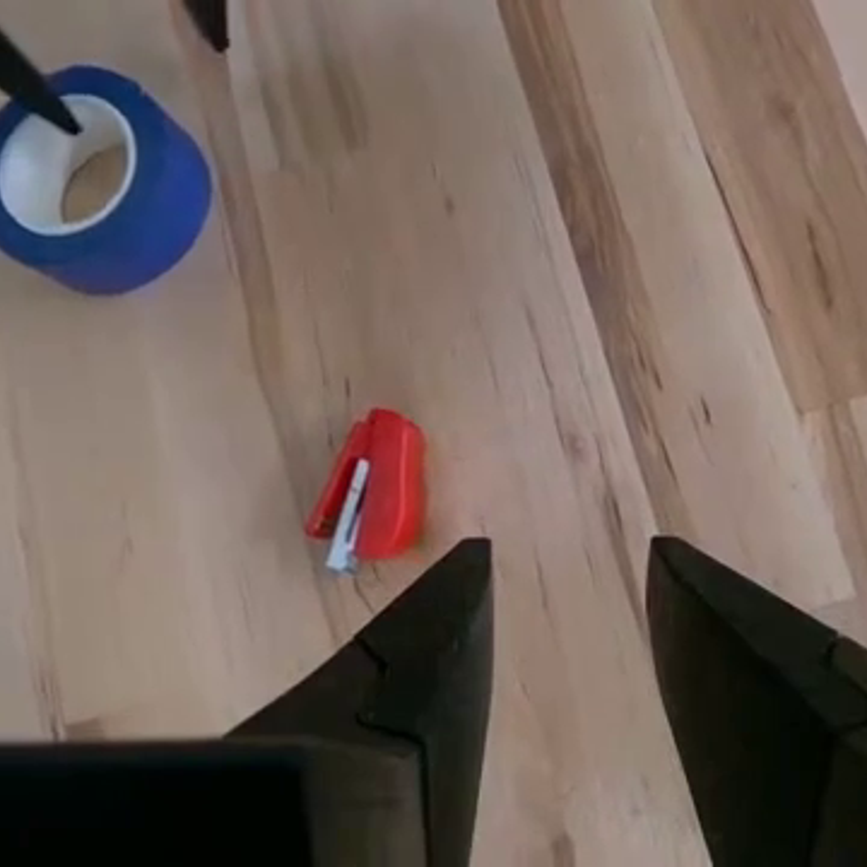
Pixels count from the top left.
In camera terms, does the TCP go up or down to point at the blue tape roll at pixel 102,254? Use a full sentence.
To line up on the blue tape roll at pixel 102,254, the camera view shows the gripper should go up.

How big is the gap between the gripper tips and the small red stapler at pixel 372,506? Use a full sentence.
The gap between the jaw tips and the small red stapler at pixel 372,506 is about 10.6 cm.

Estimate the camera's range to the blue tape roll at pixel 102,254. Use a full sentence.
From the viewpoint of this photo, the blue tape roll at pixel 102,254 is 22.1 cm away.

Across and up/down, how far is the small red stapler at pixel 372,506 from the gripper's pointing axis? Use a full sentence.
To center the small red stapler at pixel 372,506 on the tool axis, the gripper moves 4.6 cm left and 3.4 cm down.

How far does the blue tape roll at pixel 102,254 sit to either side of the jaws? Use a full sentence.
I need to move sideways to line up with the blue tape roll at pixel 102,254, and the move is 12.6 cm left.

